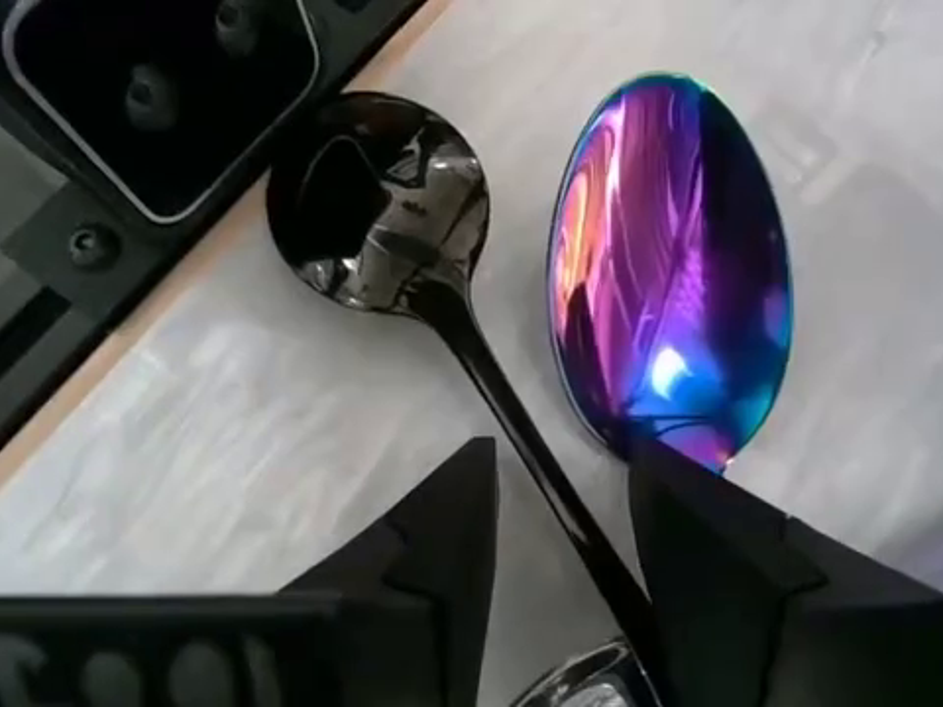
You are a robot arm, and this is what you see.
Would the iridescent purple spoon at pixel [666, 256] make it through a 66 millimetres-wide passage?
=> Yep.
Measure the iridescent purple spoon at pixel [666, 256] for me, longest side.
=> Measured end to end, the iridescent purple spoon at pixel [666, 256] is approximately 58 millimetres.
